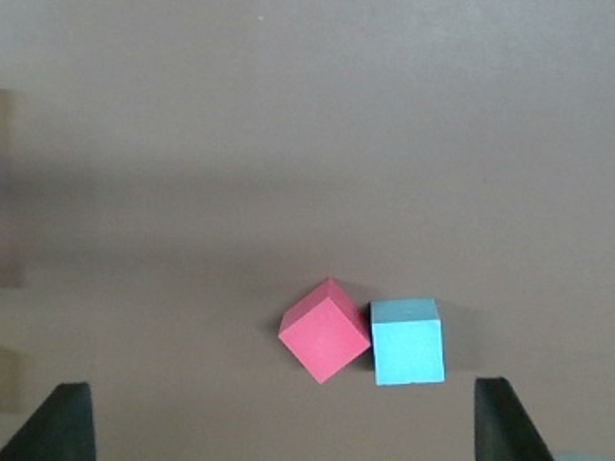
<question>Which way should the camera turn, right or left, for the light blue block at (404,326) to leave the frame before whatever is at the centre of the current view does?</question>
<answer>left</answer>
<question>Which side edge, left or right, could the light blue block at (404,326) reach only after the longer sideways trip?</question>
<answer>left</answer>
